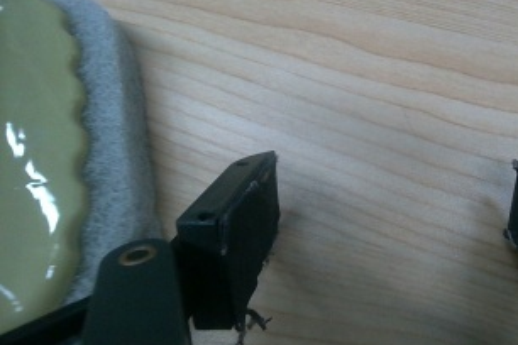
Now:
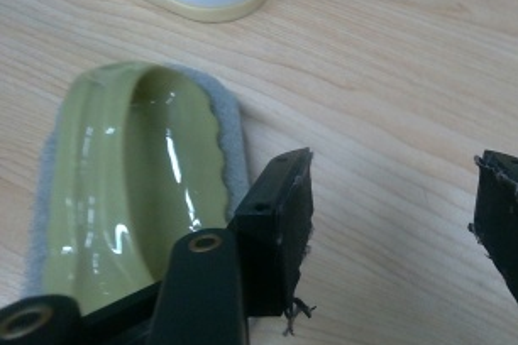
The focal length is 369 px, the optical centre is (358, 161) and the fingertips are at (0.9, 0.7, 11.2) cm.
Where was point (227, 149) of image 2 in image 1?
[92, 79]
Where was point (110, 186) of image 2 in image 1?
out of view
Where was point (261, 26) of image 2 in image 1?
out of view
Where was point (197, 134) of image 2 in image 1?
[37, 60]
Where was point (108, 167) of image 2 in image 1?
out of view
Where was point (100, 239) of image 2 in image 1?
out of view
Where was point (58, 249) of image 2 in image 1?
out of view
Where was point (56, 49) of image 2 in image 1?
out of view
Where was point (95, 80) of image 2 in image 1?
out of view
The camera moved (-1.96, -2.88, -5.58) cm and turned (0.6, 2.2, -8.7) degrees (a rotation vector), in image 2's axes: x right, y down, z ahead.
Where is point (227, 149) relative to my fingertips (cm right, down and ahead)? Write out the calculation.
Same point in image 1: (92, 79)
Lens distortion: small
With the camera's turn undone = (92, 79) rotated by (-0.6, -2.2, 8.7) degrees = (86, 39)
Disparity in x = 86 - 227 = -141 px
Pixels from centre = 86 - 358 = -272 px
Depth = (focal length * move right - pixels from centre * move ahead) / disparity = (369 * (-1.96) - (-272) * (-5.58)) / (-141) = (-723.24 - 1517.76) / (-141) = -2241 / (-141) = 15.9 cm
Right of the camera = (x - centre x) * depth / focal length = (227 - 358) * 15.9 / 369 = -5.6 cm
Down from the camera = (y - centre y) * depth / focal length = (149 - 161) * 15.9 / 369 = -0.5 cm
From the fingertips = (right, down, depth) - fingertips = (-5.6, -0.5, 15.9) - (0.9, 0.7, 11.2) = (-6.5, -1.2, 4.7) cm
Between the fingers? no
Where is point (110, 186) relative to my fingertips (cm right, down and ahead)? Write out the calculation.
Same point in image 1: out of view, so can't triangulate
Depth: about 12.1 cm
Right of the camera = (x - centre x) * depth / focal length = (110 - 358) * 12.1 / 369 = -8.1 cm
Down from the camera = (y - centre y) * depth / focal length = (186 - 161) * 12.1 / 369 = 0.8 cm
From the fingertips = (right, down, depth) - fingertips = (-8.1, 0.8, 12.1) - (0.9, 0.7, 11.2) = (-9.0, 0.1, 0.9) cm
Between the fingers? no
